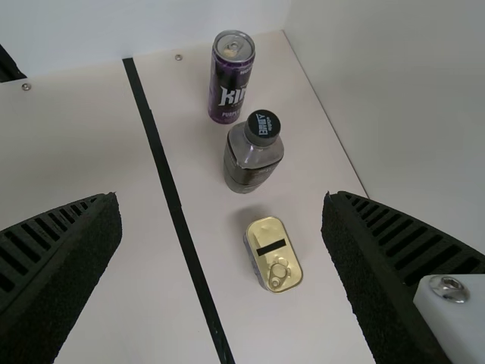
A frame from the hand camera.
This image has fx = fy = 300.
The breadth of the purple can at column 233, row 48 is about 0.053 m.
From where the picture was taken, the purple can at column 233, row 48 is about 0.384 m away.
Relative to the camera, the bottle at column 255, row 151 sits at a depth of 0.354 m.
